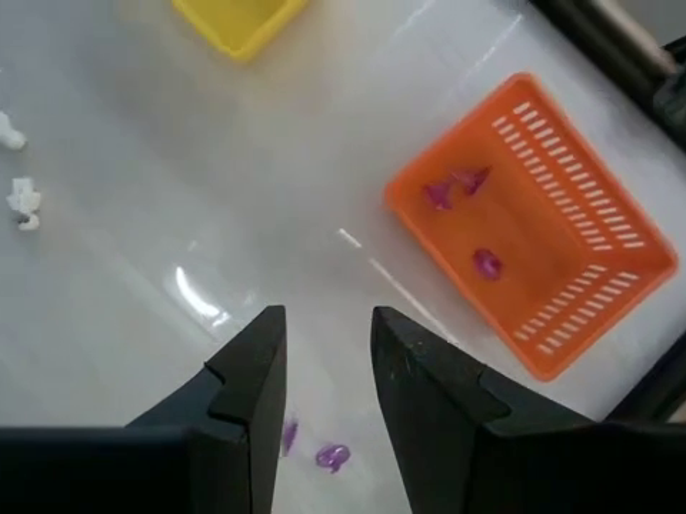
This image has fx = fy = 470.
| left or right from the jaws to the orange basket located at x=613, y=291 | right |
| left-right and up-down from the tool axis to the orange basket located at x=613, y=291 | right: 19.0 centimetres, down: 6.7 centimetres |
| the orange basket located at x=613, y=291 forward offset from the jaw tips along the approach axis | 16.8 centimetres |
